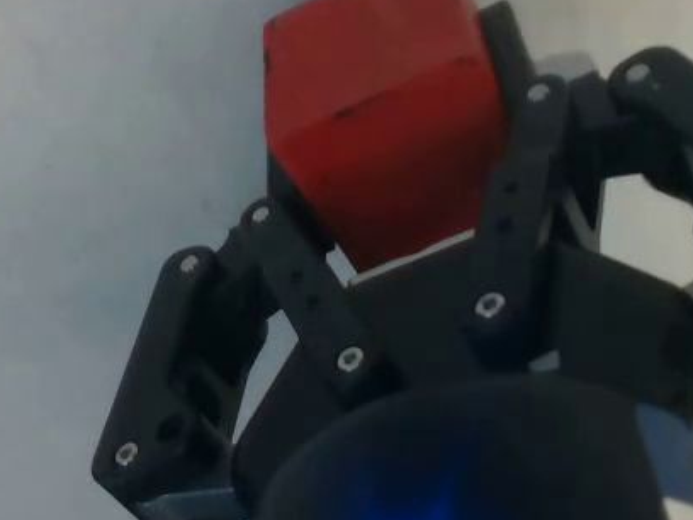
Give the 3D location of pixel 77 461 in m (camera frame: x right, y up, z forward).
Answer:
(-0.132, -0.099, 0.503)

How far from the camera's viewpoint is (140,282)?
406 mm

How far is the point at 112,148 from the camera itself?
13.97 inches

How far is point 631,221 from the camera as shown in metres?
0.377

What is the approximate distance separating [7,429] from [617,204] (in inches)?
11.65

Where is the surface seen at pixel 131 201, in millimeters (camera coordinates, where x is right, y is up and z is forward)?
(-79, 21, 373)

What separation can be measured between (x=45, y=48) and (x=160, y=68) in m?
0.037

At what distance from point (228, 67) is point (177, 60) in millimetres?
16

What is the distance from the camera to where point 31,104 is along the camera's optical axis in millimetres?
341

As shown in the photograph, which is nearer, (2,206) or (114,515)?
(2,206)

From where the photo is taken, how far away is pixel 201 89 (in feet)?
1.100

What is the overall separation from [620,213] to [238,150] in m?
0.137

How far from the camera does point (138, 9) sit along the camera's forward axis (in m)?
0.313

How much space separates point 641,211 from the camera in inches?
14.72

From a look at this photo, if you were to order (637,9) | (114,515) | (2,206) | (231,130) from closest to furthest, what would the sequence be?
(637,9), (231,130), (2,206), (114,515)

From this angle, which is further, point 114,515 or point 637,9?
point 114,515

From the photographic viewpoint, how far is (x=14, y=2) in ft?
1.024

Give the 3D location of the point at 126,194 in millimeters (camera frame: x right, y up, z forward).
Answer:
(-80, 24, 371)

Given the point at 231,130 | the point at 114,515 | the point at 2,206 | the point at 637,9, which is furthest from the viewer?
the point at 114,515

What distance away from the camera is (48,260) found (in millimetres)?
397

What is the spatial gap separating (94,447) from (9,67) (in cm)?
22.4

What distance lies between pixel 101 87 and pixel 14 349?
15.4 centimetres
